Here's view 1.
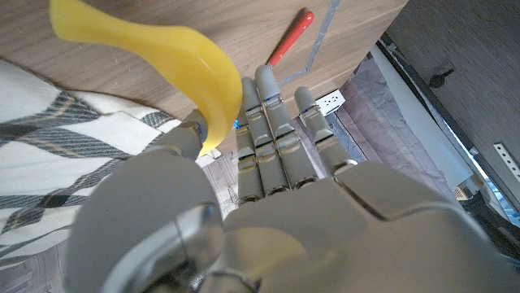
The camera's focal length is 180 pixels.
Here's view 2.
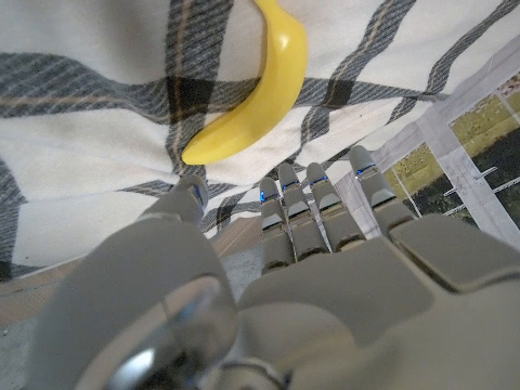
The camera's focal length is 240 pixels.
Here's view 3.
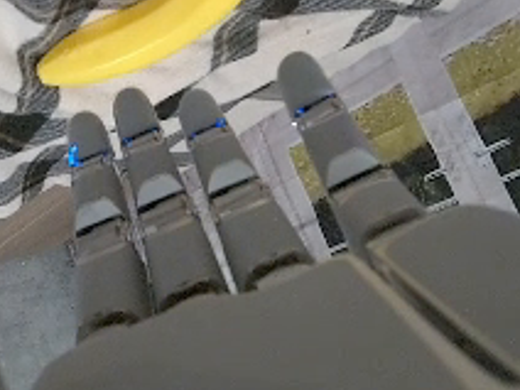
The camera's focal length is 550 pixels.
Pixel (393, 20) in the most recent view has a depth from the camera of 56.0 centimeters.
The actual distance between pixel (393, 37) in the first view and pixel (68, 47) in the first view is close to 195.1 centimeters.
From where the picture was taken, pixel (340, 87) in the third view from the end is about 65.3 centimeters away.
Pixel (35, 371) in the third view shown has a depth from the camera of 89.0 centimeters.
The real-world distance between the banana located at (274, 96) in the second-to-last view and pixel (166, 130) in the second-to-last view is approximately 9.8 centimeters.
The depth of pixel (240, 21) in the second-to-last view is 16.8 centimeters.
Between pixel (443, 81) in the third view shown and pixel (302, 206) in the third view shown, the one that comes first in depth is pixel (443, 81) in the third view shown.
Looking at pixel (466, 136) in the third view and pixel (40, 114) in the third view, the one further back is pixel (466, 136) in the third view.
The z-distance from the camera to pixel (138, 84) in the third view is 40.6 centimeters.
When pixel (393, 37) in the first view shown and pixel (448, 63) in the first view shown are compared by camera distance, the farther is pixel (393, 37) in the first view shown.
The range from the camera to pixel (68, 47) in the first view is 15.8 centimeters.
